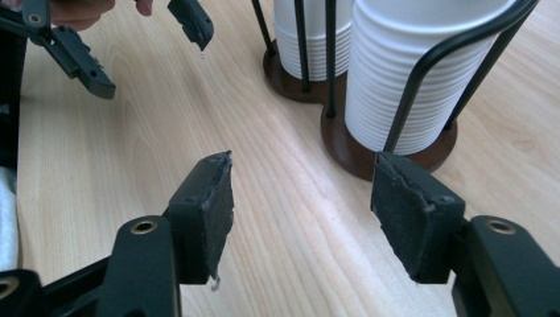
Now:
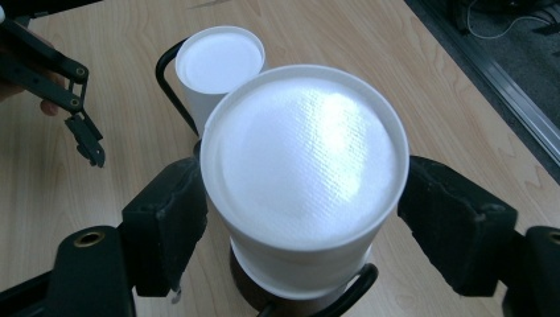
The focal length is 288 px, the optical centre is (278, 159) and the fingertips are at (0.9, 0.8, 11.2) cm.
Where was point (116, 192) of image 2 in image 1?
[188, 113]
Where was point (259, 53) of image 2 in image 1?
out of view
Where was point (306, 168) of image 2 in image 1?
out of view
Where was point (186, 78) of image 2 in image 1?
out of view
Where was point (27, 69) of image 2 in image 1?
out of view
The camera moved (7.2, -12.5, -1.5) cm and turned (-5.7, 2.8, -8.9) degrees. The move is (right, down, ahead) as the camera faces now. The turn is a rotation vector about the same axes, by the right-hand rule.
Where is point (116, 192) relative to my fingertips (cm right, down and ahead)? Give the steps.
Match in image 1: (188, 113)
Lens distortion: small
Without the rotation = (188, 113) rotated by (5.7, -2.8, 8.9) degrees = (181, 67)
Shift in y = 67 - 192 = -125 px
Pixels from centre = 67 - 159 = -92 px
Depth = (focal length × move down - pixels from centre × move ahead) / shift = (288 × (-12.5) - (-92) × (-1.5)) / (-125) = (-3600 - 138) / (-125) = -3738 / (-125) = 29.9 cm
Right of the camera ≈ -17.0 cm
Down from the camera ≈ 3.5 cm
Offset = (right, down, depth) - fingertips = (-17.0, 3.5, 29.9) - (0.9, 0.8, 11.2) = (-17.9, 2.7, 18.7) cm
Would the fingertips close on that exact spot? no
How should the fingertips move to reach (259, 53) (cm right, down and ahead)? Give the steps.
Match in image 1: out of view, so can't triangulate
Depth ≈ 17.7 cm
Right of the camera = (x - centre x) × depth / focal length = (259 - 278) × 17.7 / 288 = -1.2 cm
Down from the camera = (y - centre y) × depth / focal length = (53 - 159) × 17.7 / 288 = -6.5 cm
Offset = (right, down, depth) - fingertips = (-1.2, -6.5, 17.7) - (0.9, 0.8, 11.2) = (-2.1, -7.3, 6.5) cm
Would the fingertips close on that exact spot? no
